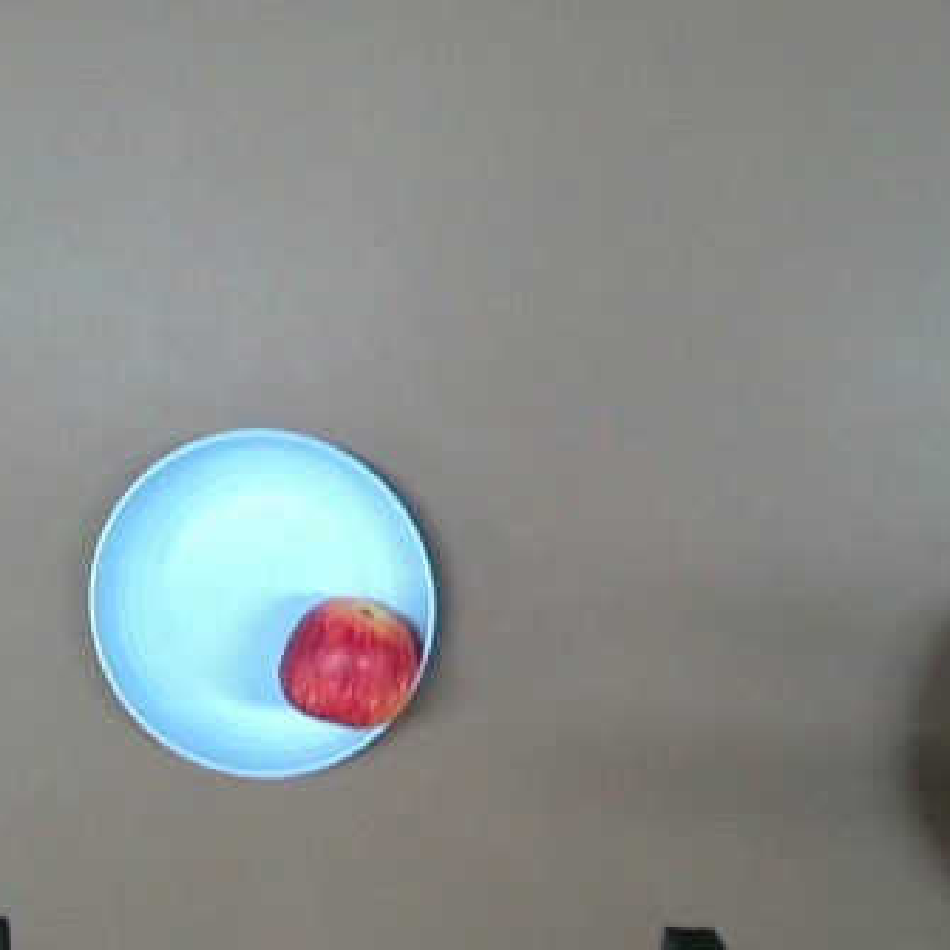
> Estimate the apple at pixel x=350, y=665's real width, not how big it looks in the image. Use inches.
2.8
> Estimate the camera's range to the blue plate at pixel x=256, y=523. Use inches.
25.1
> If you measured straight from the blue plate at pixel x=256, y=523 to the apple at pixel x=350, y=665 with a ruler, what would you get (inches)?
4.4
